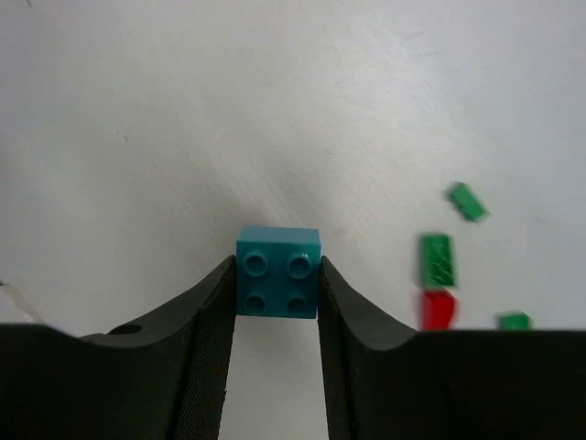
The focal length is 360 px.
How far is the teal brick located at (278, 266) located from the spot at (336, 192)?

10.1 cm

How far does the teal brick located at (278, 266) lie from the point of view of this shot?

12.9 cm

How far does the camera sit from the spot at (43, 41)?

20.9 cm

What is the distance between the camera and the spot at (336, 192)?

21.9 cm

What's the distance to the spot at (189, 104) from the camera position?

21.3 cm

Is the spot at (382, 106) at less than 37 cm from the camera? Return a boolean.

true

